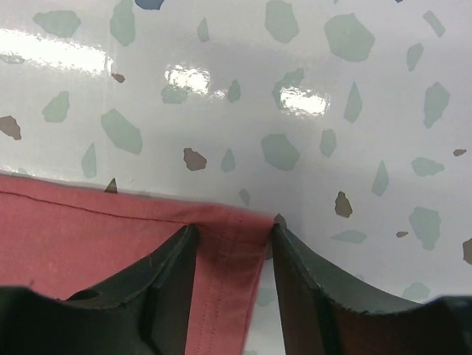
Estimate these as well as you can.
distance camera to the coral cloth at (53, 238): 15.2 centimetres
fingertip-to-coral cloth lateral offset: left 8.2 centimetres
